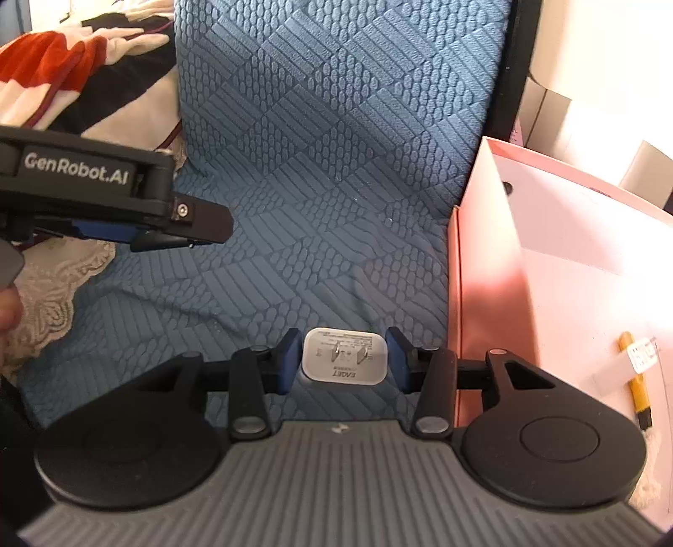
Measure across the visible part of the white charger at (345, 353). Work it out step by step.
Actual size ≈ 2.2 cm
Edge pixels: (342, 384), (348, 330)
Size in the image = √((348 − 342)² + (384 − 330)²) = 54 px
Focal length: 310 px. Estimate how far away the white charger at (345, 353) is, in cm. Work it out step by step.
Depth = focal length × actual size ÷ size in the image = 310 × 2.2 ÷ 54 = 12.6 cm
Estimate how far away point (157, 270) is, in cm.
26.3
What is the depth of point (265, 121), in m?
0.32
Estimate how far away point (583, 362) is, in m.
0.22
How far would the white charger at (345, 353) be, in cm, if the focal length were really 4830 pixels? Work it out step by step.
Depth = focal length × actual size ÷ size in the image = 4830 × 2.2 ÷ 54 = 196.8 cm
